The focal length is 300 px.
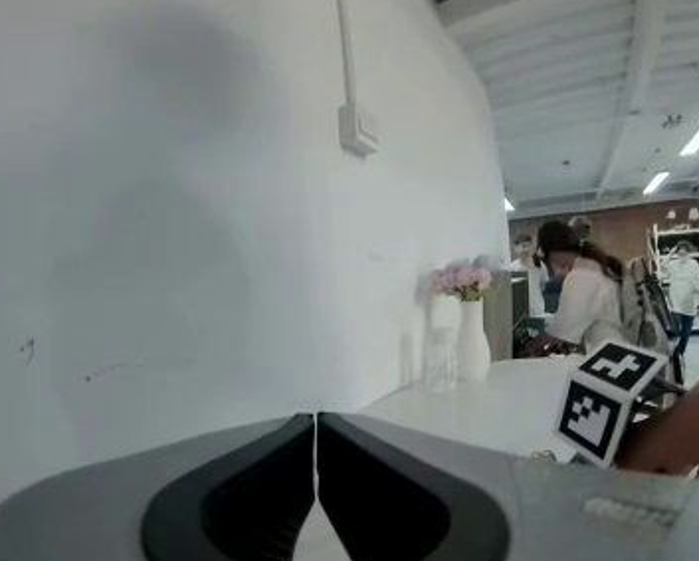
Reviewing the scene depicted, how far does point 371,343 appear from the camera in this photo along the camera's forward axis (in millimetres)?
633

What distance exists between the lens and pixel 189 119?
0.32 meters

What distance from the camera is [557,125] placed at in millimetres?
2778

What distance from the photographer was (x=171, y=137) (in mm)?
305

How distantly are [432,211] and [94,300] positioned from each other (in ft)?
2.94

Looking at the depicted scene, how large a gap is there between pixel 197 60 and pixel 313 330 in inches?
17.75

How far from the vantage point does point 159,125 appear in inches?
11.48

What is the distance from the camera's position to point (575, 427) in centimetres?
21.2

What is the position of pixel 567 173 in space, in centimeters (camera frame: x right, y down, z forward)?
(353.1, -166.0, 415.6)

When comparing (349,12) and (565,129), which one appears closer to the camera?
(349,12)

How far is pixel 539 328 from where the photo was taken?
5.633 ft

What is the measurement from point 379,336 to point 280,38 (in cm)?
63.1

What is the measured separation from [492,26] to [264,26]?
79.03 inches

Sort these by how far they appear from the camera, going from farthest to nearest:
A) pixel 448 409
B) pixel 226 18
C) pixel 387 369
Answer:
pixel 387 369 > pixel 448 409 > pixel 226 18

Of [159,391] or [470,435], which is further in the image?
[470,435]

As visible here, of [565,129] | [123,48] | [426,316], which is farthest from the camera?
[565,129]

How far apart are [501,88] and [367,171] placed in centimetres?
249.2

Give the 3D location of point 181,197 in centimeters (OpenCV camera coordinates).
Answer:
(-20.2, -10.0, 31.9)

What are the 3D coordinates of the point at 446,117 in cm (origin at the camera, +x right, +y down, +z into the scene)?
(42.1, -68.0, 115.1)

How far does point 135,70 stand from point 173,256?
0.783 feet

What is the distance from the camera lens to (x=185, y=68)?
12.19 inches

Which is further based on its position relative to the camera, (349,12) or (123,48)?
(349,12)

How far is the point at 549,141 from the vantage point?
3.16 m
